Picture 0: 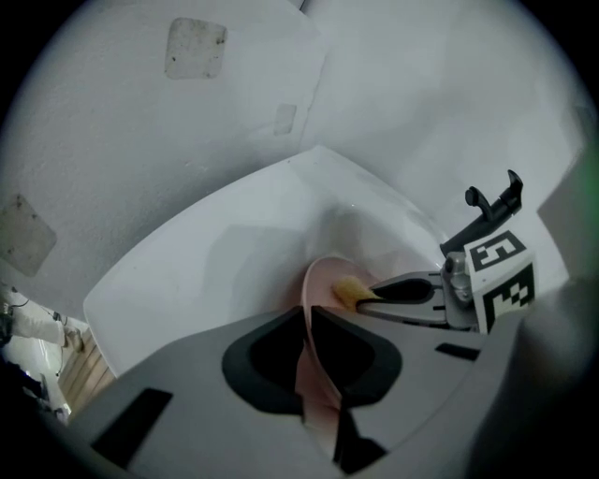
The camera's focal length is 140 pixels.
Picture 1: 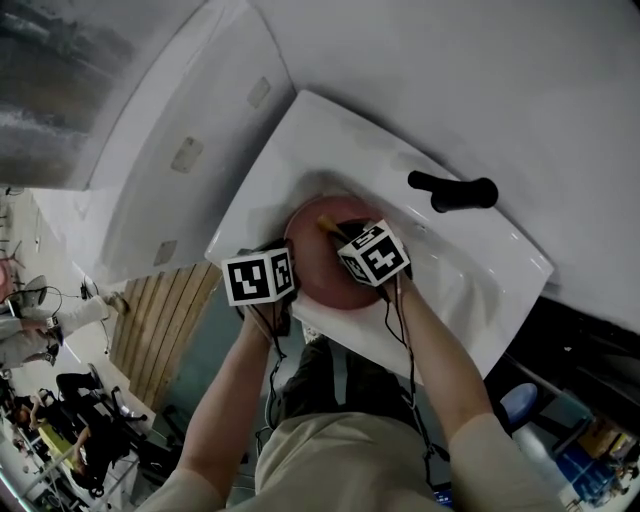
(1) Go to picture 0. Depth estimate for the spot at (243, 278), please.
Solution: about 9.9 centimetres
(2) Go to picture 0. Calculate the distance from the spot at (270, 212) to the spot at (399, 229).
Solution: about 20.6 centimetres
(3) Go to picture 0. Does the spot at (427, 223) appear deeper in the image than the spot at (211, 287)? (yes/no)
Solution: yes
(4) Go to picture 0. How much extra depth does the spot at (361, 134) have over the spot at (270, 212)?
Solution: about 9.8 centimetres
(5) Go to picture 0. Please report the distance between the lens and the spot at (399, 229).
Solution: about 20.7 centimetres
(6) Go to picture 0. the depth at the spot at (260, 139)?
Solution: about 20.0 centimetres
